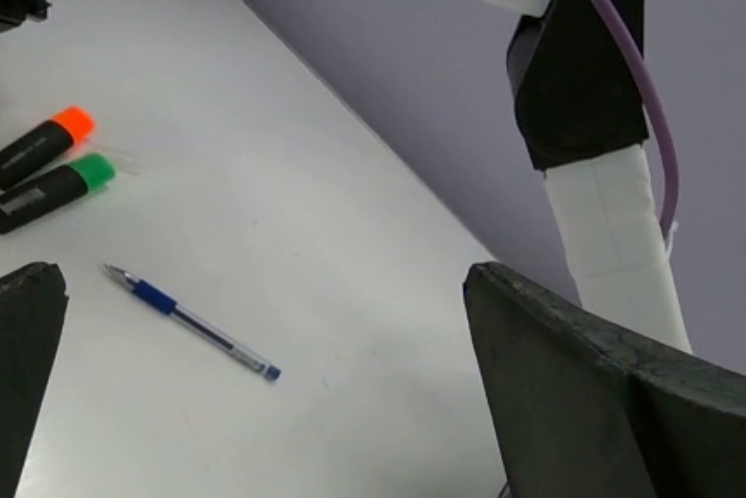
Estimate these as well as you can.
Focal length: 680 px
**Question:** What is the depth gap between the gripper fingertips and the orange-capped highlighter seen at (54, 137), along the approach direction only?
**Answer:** 252 millimeters.

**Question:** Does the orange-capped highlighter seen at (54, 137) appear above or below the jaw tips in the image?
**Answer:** Above.

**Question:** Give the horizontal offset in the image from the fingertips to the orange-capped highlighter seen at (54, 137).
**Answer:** 158 millimeters left.

